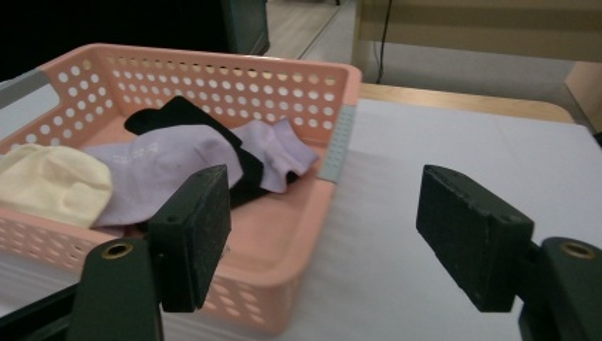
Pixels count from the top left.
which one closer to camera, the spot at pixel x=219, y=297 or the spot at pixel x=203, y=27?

spot at pixel x=219, y=297

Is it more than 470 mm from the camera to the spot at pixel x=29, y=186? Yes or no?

no

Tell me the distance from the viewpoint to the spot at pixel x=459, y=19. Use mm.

1226

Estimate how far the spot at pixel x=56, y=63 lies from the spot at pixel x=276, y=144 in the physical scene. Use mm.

228

